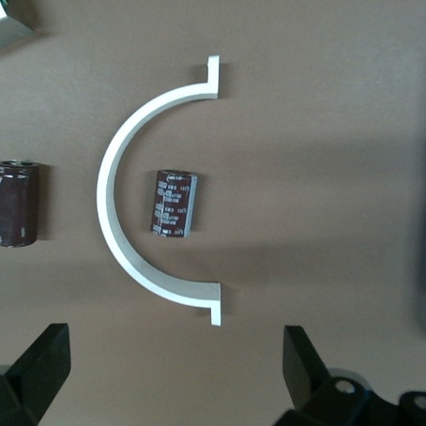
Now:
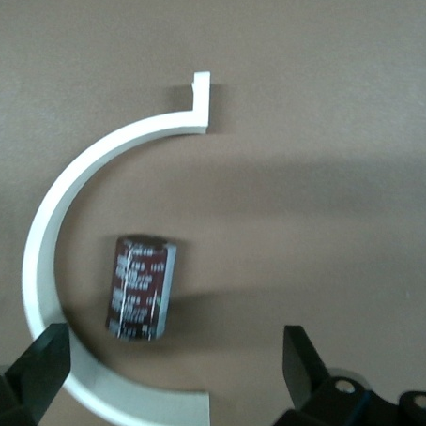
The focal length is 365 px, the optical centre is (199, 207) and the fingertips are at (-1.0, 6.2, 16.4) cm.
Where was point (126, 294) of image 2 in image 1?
[164, 206]
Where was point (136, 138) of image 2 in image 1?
[169, 102]
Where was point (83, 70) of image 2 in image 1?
[132, 55]
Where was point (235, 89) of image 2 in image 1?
[238, 66]
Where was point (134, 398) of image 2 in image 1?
[169, 281]
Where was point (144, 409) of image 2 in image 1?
[175, 288]
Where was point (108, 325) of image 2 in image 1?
[152, 227]
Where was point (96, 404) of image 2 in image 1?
[144, 281]
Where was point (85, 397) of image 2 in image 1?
[137, 276]
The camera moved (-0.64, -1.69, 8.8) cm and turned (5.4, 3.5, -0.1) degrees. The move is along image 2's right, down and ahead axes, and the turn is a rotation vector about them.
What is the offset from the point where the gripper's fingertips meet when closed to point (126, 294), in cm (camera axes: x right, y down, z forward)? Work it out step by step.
Match in image 1: (164, 206)
Lens distortion: small
Without the rotation = (164, 206) rotated by (-5.4, -3.5, 0.1) degrees = (141, 241)
Shift in y = 241 - 294 = -53 px
Pixels from centre = 241 - 207 = 34 px
Depth = (focal length * move down - pixels from centre * move ahead) / shift = (365 * (-1.69) - 34 * 8.8) / (-53) = (-616.85 - 299.2) / (-53) = -916.05 / (-53) = 17.3 cm
Right of the camera = (x - centre x) * depth / focal length = (126 - 199) * 17.3 / 365 = -3.5 cm
Down from the camera = (y - centre y) * depth / focal length = (294 - 207) * 17.3 / 365 = 4.1 cm
From the fingertips = (right, down, depth) - fingertips = (-3.5, 4.1, 17.3) - (-1.0, 6.2, 16.4) = (-2.5, -2.1, 0.9) cm
Would the fingertips close on that exact spot? no
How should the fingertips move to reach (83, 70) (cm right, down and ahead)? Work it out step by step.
Match in image 1: (132, 55)
Lens distortion: small
Without the rotation = (132, 55) rotated by (-5.4, -3.5, 0.1) degrees = (112, 92)
Shift in x = 112 - 83 = 29 px
Pixels from centre = 112 - 199 = -87 px
Depth = (focal length * move right - pixels from centre * move ahead) / shift = (365 * (-0.64) - (-87) * 8.8) / 29 = (-233.6 - (-765.6)) / 29 = 532 / 29 = 18.3 cm
Right of the camera = (x - centre x) * depth / focal length = (83 - 199) * 18.3 / 365 = -5.8 cm
Down from the camera = (y - centre y) * depth / focal length = (70 - 207) * 18.3 / 365 = -6.9 cm
From the fingertips = (right, down, depth) - fingertips = (-5.8, -6.9, 18.3) - (-1.0, 6.2, 16.4) = (-4.8, -13.1, 1.9) cm
Would the fingertips close on that exact spot? no
